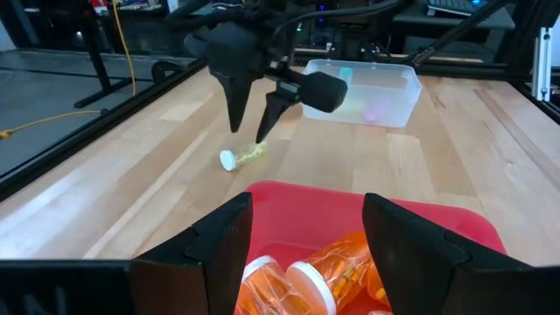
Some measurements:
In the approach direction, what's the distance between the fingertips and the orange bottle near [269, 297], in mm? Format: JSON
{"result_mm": 43}
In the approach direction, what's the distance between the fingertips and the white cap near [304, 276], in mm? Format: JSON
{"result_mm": 53}
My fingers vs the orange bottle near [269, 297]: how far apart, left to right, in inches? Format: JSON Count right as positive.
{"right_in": -0.7}
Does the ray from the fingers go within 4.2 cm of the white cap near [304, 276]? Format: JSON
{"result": false}
